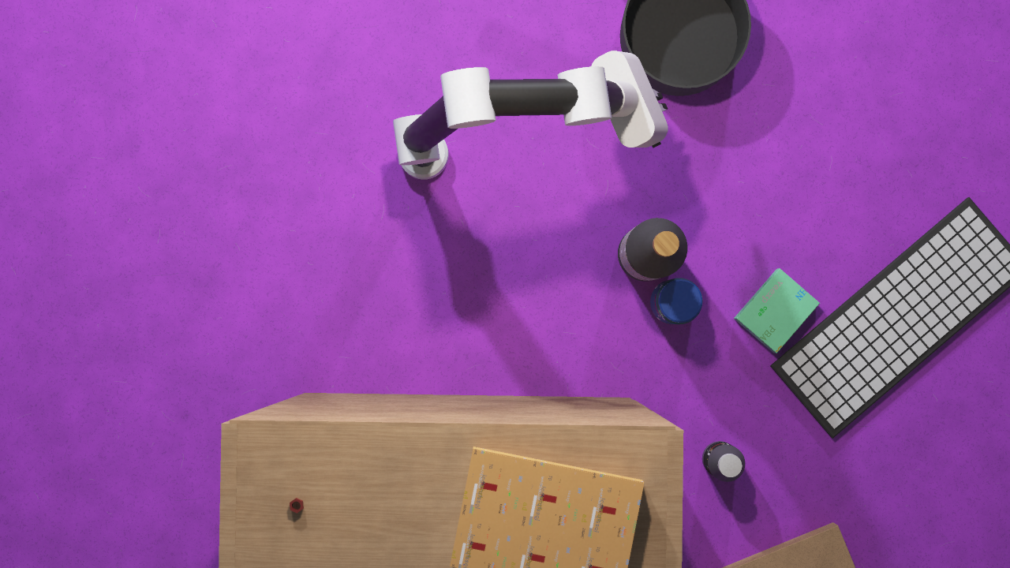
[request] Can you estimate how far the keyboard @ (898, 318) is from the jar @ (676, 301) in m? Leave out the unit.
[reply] 0.33
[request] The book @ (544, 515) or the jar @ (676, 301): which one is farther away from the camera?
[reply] jar
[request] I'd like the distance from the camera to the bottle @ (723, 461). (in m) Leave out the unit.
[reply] 2.13
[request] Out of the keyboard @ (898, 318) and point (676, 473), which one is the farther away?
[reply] keyboard @ (898, 318)
